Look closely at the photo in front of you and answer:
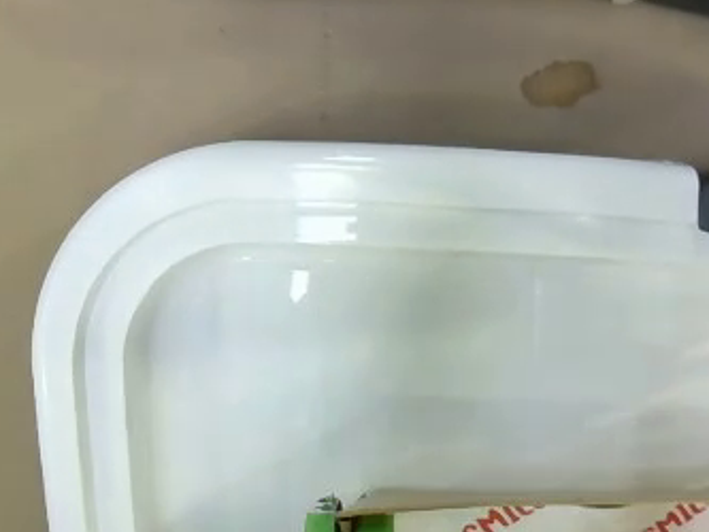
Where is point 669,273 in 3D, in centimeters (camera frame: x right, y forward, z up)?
(6.6, 15.4, 0.0)

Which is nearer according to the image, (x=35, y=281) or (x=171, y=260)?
(x=171, y=260)

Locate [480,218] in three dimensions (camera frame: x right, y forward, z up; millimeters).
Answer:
(23, 139, 9)

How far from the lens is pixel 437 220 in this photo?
0.458ft

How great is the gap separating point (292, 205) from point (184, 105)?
1.64 inches

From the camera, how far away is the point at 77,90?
16.2cm

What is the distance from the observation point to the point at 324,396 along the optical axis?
159 mm

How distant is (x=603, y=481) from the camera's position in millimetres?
164

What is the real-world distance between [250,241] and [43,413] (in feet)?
0.180

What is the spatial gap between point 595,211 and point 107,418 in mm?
103

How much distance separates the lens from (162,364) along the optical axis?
155 millimetres

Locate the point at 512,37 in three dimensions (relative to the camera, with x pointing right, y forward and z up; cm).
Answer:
(3.4, 15.8, 4.9)

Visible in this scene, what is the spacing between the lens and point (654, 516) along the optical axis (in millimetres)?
167

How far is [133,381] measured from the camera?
0.151m

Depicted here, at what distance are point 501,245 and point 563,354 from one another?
0.104ft

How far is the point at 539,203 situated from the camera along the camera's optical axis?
0.136m

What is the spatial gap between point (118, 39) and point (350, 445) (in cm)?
10.2

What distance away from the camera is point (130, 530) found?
15.4 centimetres

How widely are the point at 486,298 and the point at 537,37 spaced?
0.057 m
